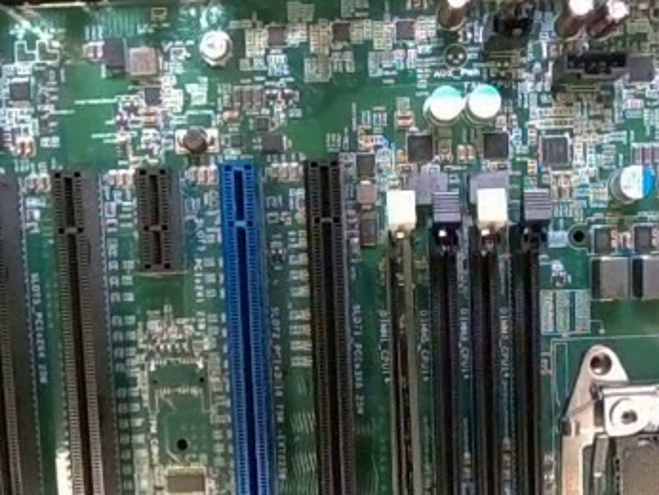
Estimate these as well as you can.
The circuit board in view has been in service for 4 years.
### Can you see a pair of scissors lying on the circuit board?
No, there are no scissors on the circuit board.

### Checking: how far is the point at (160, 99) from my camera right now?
19.6 cm.

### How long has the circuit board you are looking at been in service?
4 years

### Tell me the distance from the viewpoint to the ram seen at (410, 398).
17.8 cm.

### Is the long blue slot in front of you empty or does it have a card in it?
Empty

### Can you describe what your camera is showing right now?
It shows a close view of a green computer motherboard with black and blue expansion slots, memory slots with white and dark latches, many small components, and part of a metal bracket at the lower right.

